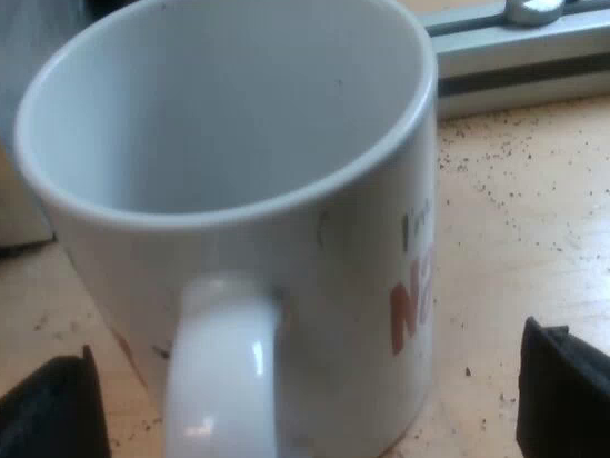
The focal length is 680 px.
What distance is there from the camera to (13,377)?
0.206 metres

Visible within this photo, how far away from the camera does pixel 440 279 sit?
21.4 cm

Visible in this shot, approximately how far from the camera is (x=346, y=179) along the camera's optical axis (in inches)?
4.27

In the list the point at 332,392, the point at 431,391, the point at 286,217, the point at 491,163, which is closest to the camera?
the point at 286,217

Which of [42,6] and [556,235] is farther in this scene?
[42,6]

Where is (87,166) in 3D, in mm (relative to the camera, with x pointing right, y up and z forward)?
(-47, 13, 146)

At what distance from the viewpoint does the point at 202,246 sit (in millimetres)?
107

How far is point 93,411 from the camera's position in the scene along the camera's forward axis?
0.335ft

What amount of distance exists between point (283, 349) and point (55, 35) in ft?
0.690

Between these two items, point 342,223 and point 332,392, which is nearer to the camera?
point 342,223

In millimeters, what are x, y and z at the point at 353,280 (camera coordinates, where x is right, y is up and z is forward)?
(9, -9, 123)

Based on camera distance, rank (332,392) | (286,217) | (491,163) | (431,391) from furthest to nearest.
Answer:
1. (491,163)
2. (431,391)
3. (332,392)
4. (286,217)

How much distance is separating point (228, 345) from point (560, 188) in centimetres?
16.9

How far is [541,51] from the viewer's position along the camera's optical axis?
25.6 centimetres

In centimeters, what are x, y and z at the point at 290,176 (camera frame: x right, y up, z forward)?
(-0.4, 1.4, 18.6)

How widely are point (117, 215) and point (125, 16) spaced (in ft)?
0.216

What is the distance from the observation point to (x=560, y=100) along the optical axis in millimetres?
269

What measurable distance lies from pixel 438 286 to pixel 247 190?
68mm

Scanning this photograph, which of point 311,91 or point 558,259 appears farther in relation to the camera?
point 558,259

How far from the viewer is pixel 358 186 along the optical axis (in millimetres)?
110

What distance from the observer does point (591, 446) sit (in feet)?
0.292

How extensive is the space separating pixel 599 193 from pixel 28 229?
19.8 centimetres

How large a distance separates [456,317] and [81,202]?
126 mm
